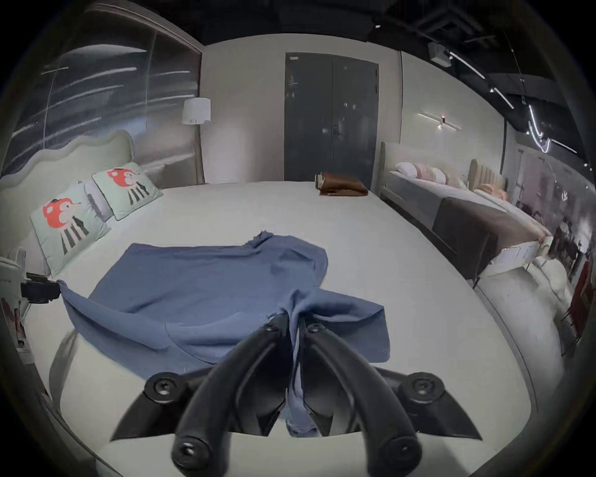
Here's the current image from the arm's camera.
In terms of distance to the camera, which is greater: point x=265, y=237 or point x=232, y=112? Point x=232, y=112.
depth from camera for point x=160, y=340 0.18 m.
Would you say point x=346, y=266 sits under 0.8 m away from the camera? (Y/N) Y.
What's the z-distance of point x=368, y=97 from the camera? 2.00 m.
